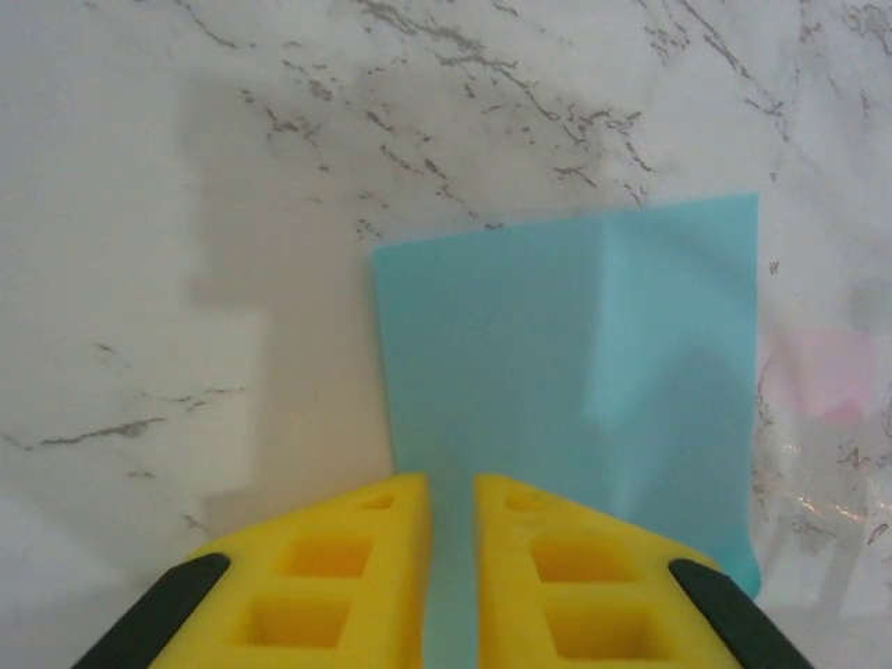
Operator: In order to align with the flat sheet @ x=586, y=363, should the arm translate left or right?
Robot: Right.
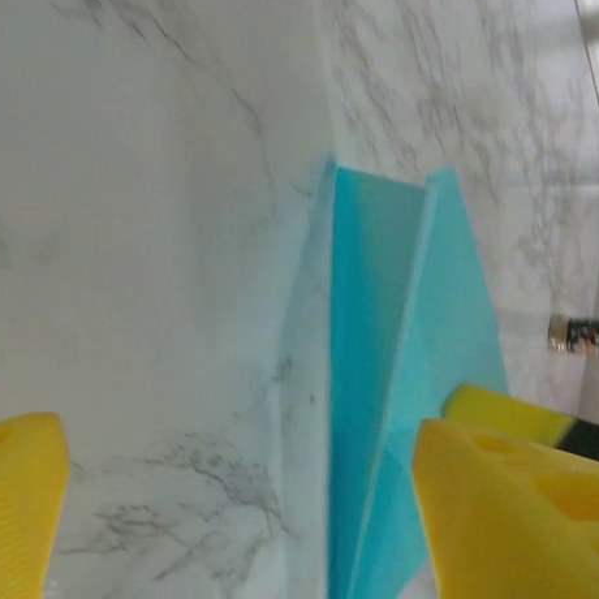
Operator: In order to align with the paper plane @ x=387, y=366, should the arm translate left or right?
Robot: Right.
